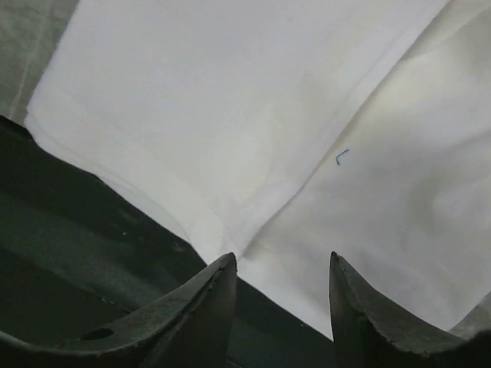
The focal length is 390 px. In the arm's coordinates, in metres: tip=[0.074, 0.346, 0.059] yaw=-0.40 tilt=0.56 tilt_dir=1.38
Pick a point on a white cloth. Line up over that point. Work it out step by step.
White cloth: at (204, 95)
Where the gripper would land: (297, 223)
Gap right in the picture: about -0.042 m
Gap up in the picture: about 0.060 m
Picture right, in the arm's axes = (cos(yaw), sin(yaw)) = (cos(-0.40), sin(-0.40)) = (0.921, -0.389)
Picture up, in the arm's axes = (-sin(yaw), cos(yaw)) = (0.389, 0.921)
Move = gap right * picture right + gap up * picture up = -0.042 * (0.921, -0.389) + 0.060 * (0.389, 0.921) = (-0.015, 0.072) m
Target = tip + move = (0.074, 0.346) + (-0.015, 0.072) = (0.059, 0.418) m
Length of the move = sqrt((-0.015)^2 + 0.072^2) = 0.074 m
Lined up already (within 0.02 m)? 0.074 >= 0.02, so no
